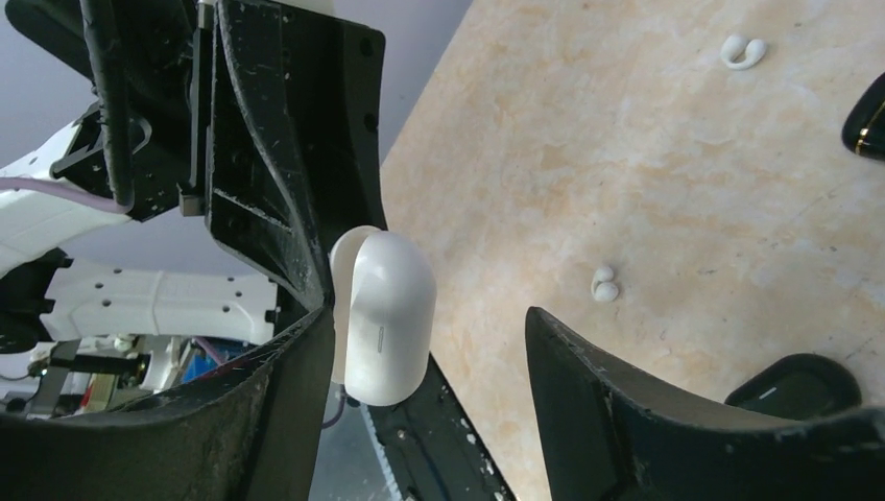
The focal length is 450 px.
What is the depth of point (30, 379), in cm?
71.1
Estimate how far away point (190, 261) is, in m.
0.73
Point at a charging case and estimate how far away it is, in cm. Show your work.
Location: (382, 271)
Opposite edges: (382, 230), (385, 405)
Span in the image = sqrt((385 - 382)**2 + (405 - 230)**2) = 175 px
Physical span ~ 6.3 cm
Depth = focal length * physical span / span in the image = 450 * 6.3 / 175 = 16.2 cm
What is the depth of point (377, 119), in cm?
20.1
